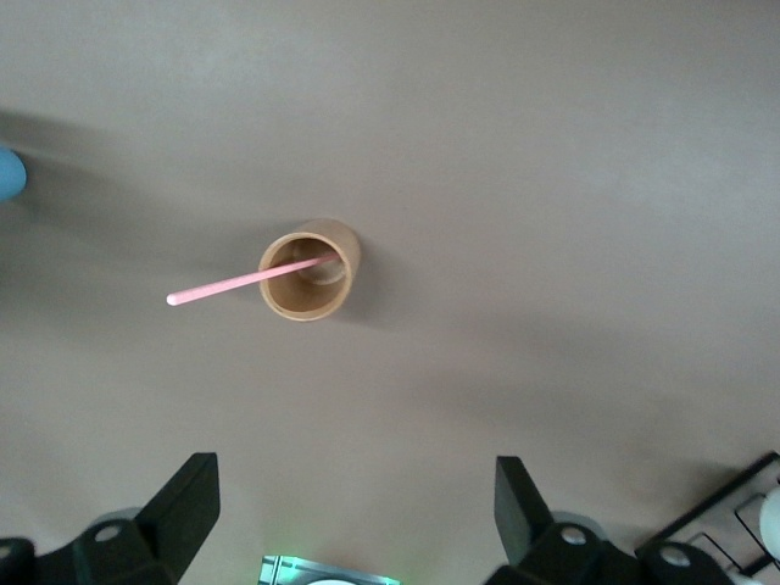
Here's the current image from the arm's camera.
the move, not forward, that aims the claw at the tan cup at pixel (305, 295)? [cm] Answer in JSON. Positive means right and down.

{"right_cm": -7.7, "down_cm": -2.0}

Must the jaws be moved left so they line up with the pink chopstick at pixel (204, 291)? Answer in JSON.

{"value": true}

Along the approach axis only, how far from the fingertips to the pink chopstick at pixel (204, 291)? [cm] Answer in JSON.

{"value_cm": 19.2}

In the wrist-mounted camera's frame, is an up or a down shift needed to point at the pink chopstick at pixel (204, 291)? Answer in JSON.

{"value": "up"}

